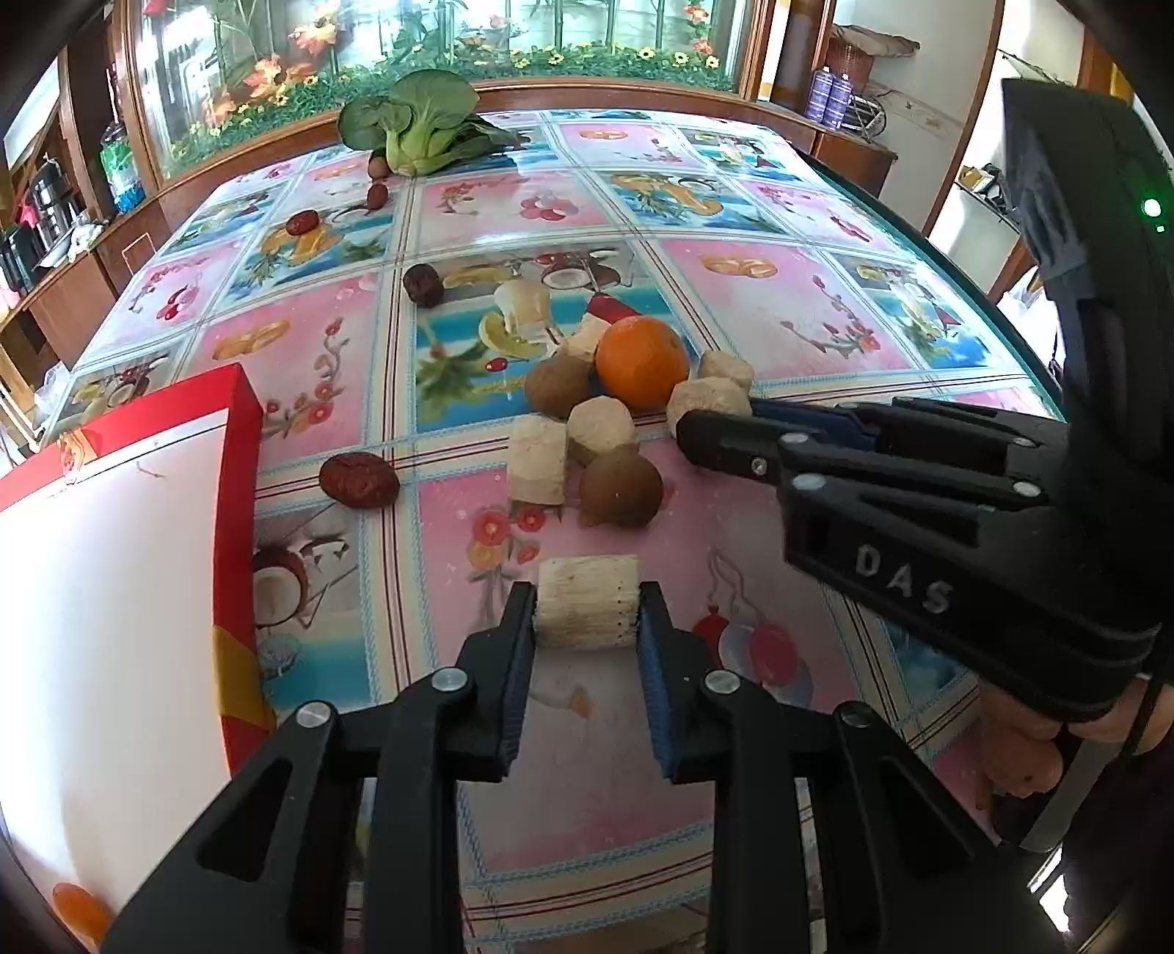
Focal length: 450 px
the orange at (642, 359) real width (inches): 1.2
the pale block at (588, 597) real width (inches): 1.0
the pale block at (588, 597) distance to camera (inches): 4.2
